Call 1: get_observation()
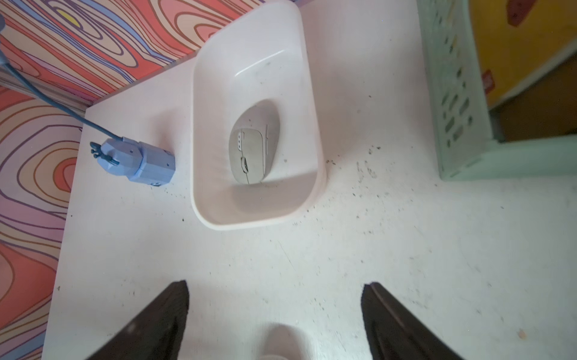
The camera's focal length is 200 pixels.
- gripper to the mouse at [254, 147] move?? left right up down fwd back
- Go 3.3 centimetres left, 0.9 centimetres up and 18.1 centimetres forward.
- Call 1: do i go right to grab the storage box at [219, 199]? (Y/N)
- N
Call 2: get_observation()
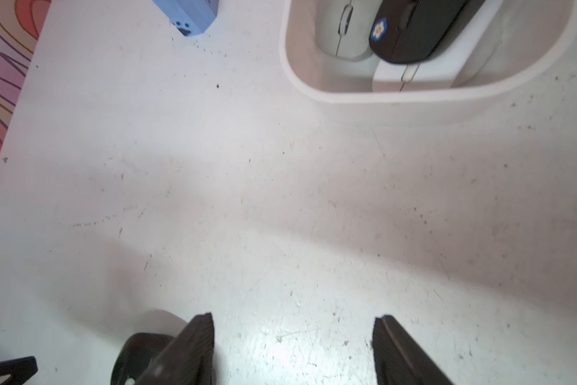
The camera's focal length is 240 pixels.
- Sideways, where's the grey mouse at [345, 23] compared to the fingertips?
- It's 3.8 centimetres right.
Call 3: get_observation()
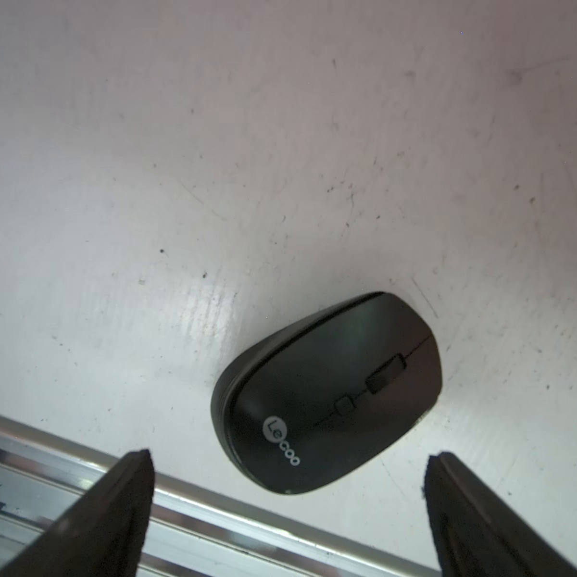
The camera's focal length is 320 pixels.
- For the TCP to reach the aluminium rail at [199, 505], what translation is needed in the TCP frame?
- 5.1 centimetres left, 7.8 centimetres down and 3.8 centimetres forward, gripper frame.
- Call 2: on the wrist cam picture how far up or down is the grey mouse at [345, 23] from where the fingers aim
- It's 11.7 centimetres up.
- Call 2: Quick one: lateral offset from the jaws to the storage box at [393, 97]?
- It comes to 5.6 centimetres right.
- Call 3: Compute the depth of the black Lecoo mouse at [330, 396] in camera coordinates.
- Its depth is about 12.9 centimetres.
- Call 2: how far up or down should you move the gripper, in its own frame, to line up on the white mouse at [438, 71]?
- It's 8.3 centimetres up.
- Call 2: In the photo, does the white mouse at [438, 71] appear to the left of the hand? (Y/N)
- N
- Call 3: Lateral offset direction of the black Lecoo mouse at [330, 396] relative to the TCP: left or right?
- That's right.
